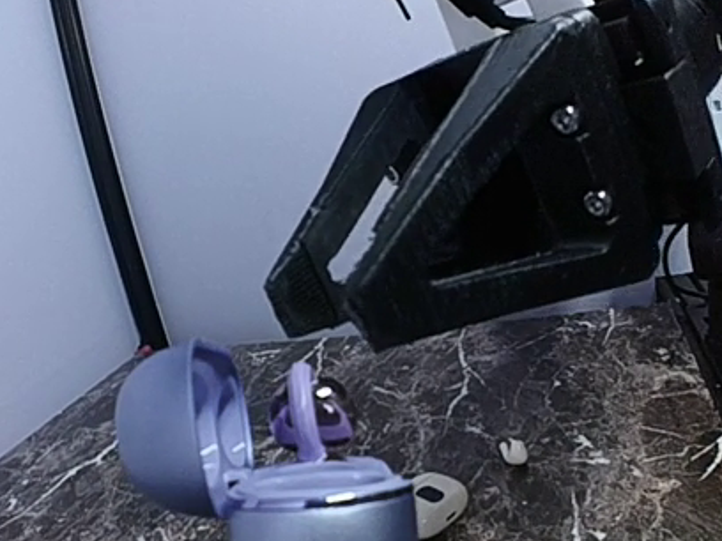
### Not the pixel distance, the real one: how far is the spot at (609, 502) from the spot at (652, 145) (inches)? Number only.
11.5

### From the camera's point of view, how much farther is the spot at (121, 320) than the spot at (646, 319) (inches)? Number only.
10.9

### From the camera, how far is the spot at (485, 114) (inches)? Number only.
4.7

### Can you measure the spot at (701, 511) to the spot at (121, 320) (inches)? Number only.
31.4

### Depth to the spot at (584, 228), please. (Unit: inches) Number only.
5.4

